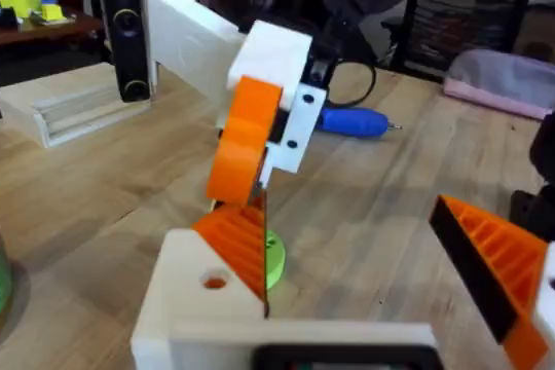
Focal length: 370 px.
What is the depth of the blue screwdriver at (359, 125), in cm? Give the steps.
True size ≈ 4.6 cm
Edges: (359, 108), (359, 137)
Size in pixels = 137 - 108 = 29 px
Distance from the camera = focal length * true size / size in pixels = 370 * 4.6 / 29 = 58.7 cm
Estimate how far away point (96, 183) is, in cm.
47.5
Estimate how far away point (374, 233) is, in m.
0.438
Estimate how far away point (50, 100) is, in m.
0.537
